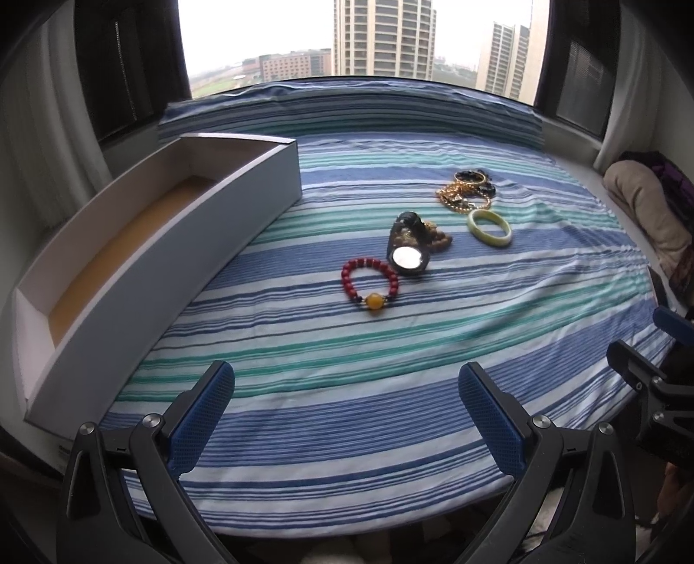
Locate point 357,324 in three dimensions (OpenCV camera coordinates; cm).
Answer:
(1.3, 3.8, 27.3)

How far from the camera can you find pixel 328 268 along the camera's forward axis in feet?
1.05

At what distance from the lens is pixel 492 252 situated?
0.34 m

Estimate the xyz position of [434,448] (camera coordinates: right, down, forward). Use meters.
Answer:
(0.078, 0.140, 0.192)

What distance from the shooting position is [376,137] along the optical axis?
58.1cm

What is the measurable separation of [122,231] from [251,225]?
31.5cm

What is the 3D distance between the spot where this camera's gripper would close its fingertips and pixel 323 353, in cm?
12.7

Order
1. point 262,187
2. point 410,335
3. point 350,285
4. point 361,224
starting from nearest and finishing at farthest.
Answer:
point 410,335
point 350,285
point 262,187
point 361,224

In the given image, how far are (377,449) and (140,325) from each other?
0.873 ft

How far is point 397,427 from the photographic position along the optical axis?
0.21 m

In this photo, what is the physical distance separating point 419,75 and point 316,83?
1.184ft

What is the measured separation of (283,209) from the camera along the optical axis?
15.06 inches

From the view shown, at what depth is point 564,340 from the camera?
0.811 feet

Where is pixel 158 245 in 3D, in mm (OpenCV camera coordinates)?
(-184, -41, 216)

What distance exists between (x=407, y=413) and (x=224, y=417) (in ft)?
0.55

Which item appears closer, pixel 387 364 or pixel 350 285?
pixel 387 364

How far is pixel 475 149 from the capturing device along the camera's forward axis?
1.889 ft

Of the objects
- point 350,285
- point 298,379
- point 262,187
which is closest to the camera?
point 298,379

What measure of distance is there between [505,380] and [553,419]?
80mm

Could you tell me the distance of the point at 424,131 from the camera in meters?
0.63

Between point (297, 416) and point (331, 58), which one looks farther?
point (331, 58)

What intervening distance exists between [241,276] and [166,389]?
16.4 centimetres

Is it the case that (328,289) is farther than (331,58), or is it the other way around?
(331,58)

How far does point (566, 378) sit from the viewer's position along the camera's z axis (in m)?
0.22

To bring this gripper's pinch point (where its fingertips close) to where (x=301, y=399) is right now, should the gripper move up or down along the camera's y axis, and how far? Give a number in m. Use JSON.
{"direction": "down", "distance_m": 0.066}

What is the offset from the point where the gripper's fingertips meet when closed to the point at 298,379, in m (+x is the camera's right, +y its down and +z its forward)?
(-0.043, 0.051, 0.104)

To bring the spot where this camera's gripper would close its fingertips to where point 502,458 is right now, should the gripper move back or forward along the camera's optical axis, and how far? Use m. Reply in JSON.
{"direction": "back", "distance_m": 0.065}
